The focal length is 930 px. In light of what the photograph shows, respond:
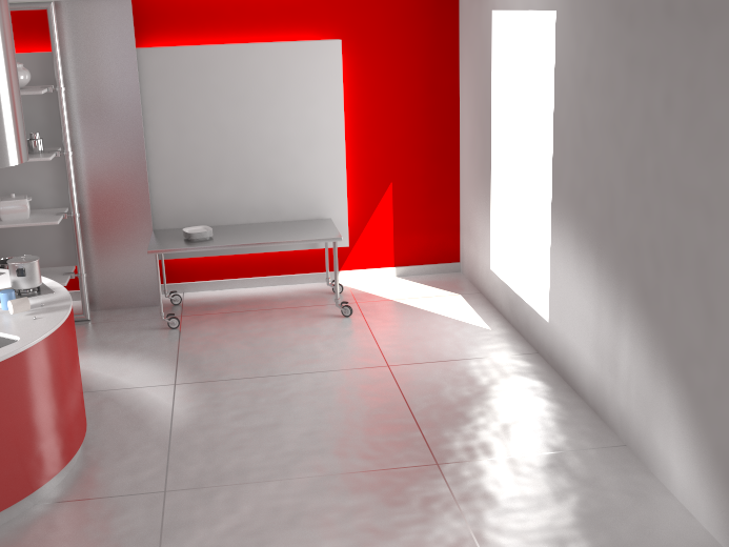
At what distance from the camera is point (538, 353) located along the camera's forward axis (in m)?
6.79

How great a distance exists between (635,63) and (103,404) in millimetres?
3909

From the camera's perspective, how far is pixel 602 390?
5.67 meters

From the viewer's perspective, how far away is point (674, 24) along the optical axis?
4.45 m

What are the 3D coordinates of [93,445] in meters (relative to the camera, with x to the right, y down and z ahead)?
(-1.63, 1.03, 5.57)

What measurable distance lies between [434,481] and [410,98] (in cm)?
428

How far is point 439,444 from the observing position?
5.46 metres

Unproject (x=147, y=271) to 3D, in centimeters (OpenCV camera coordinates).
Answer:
(-188, -1, 805)

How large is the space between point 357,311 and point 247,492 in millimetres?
3034

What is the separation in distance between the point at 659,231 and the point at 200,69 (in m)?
4.37

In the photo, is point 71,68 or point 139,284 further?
point 139,284

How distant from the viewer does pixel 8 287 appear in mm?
5698

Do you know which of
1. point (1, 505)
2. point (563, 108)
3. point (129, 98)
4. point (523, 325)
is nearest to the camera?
point (1, 505)

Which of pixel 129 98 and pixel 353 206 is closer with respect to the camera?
pixel 129 98

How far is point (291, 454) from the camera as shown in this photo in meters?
5.38

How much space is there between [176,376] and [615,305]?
3.07 meters

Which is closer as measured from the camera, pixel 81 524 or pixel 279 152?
pixel 81 524

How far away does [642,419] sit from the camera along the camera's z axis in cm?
515

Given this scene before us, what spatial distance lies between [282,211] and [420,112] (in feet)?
5.08

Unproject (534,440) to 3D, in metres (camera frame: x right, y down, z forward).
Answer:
(0.99, 0.97, 5.48)

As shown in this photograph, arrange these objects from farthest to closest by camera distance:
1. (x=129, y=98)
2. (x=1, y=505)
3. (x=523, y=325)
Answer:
1. (x=129, y=98)
2. (x=523, y=325)
3. (x=1, y=505)

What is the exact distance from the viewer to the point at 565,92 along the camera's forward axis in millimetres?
5896

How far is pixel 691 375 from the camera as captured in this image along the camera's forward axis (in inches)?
179
